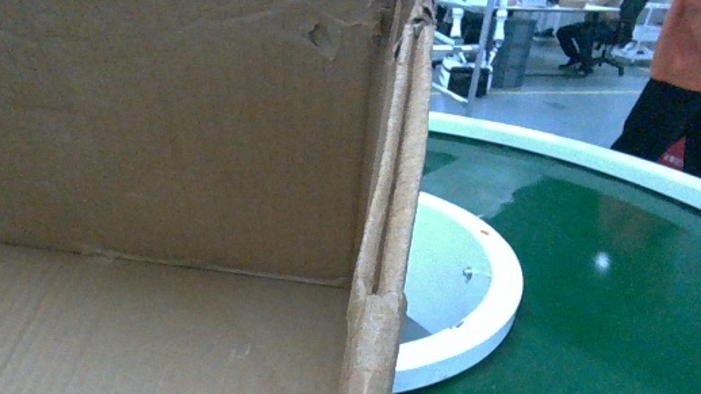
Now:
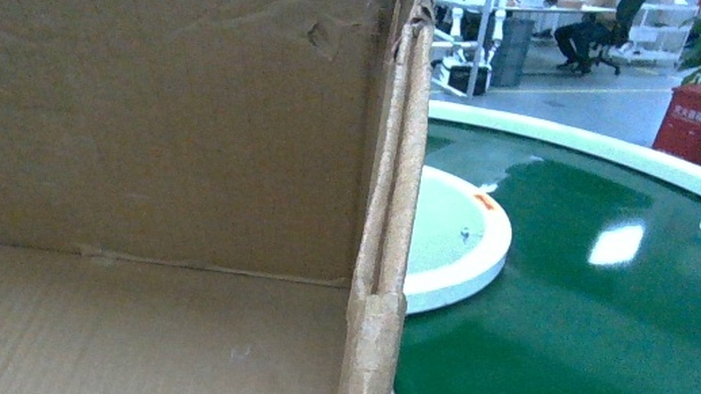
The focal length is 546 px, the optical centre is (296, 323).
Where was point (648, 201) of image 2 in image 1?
[675, 231]
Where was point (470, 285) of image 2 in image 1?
[474, 351]
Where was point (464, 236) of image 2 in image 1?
[467, 276]
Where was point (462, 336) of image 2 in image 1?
out of view
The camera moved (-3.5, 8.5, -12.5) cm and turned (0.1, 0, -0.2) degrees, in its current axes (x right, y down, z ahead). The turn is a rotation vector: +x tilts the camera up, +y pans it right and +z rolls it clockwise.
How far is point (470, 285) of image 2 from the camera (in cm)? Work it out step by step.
Same point in image 1: (474, 351)
Lens distortion: small
Without the rotation = (474, 351) rotated by (-0.1, 0, 0.2) degrees = (474, 353)
Disparity in y = 353 - 285 = 68 px
Pixels from centre = 353 - 323 = 30 px
Depth = (focal length * move down - pixels from centre * move ahead) / disparity = (546 * 8.5 - 30 * (-12.5)) / 68 = (4641 - (-375)) / 68 = 5016 / 68 = 73.8 cm
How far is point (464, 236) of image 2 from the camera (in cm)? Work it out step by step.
Same point in image 1: (467, 276)
Lens distortion: small
Without the rotation = (467, 276) rotated by (-0.1, 0, 0.2) degrees = (467, 278)
Disparity in y = 278 - 236 = 42 px
Pixels from centre = 278 - 323 = -45 px
Depth = (focal length * move down - pixels from centre * move ahead) / disparity = (546 * 8.5 - (-45) * (-12.5)) / 42 = (4641 - 562.5) / 42 = 4078.5 / 42 = 97.1 cm
